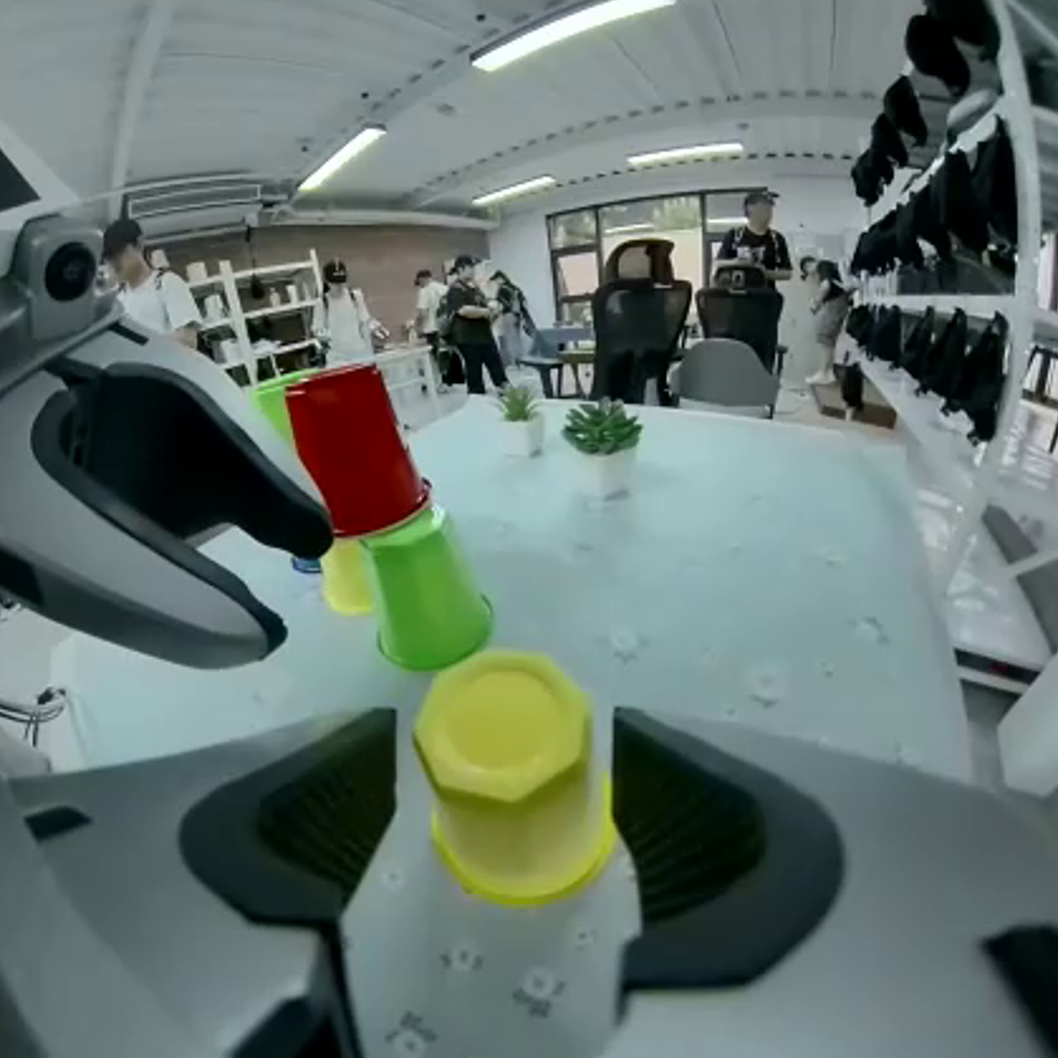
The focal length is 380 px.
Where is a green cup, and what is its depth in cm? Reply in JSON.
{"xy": [433, 609], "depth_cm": 19.1}
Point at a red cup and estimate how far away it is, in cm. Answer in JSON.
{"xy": [347, 433], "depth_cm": 16.7}
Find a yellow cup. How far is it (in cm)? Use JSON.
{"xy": [506, 731], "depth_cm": 8.9}
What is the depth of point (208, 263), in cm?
295.7
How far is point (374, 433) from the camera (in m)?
0.174
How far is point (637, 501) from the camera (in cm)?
33.3
